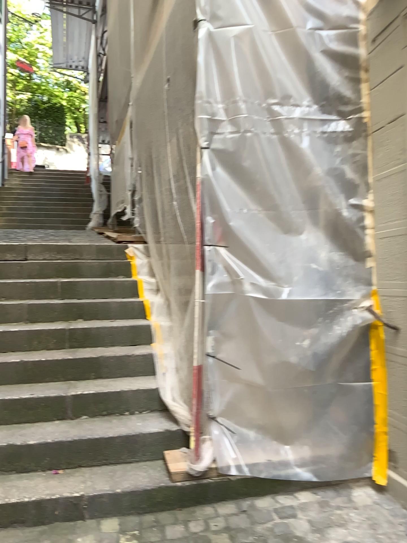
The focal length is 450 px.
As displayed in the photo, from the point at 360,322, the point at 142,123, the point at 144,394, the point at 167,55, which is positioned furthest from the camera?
the point at 142,123

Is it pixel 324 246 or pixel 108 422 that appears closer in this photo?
pixel 324 246

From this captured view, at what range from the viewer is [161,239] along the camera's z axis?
3.59 m

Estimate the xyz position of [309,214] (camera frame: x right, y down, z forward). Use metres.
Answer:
(0.58, -0.30, 2.49)

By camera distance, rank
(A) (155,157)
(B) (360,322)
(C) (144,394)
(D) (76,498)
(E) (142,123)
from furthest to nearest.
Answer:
(E) (142,123), (A) (155,157), (C) (144,394), (B) (360,322), (D) (76,498)

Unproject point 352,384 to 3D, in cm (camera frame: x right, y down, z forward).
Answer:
(78, 60, 241)

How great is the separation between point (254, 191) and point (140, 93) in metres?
2.49

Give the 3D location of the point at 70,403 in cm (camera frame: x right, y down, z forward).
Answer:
(-82, 81, 276)

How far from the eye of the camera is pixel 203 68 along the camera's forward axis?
8.27 ft

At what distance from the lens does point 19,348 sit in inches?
125

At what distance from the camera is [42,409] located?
270 centimetres

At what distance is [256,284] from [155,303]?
1527mm

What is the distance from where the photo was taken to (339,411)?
2.38 metres

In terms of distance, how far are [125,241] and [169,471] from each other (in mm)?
2874

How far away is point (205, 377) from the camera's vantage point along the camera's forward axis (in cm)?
242

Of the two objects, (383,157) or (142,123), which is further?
(142,123)

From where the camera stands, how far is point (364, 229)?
2.43 meters

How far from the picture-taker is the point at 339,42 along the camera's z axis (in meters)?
2.45

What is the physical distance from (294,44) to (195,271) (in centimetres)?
136

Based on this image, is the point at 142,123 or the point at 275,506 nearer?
the point at 275,506

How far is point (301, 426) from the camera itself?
2.39 meters

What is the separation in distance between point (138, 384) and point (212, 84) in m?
1.88

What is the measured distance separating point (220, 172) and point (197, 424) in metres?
1.33
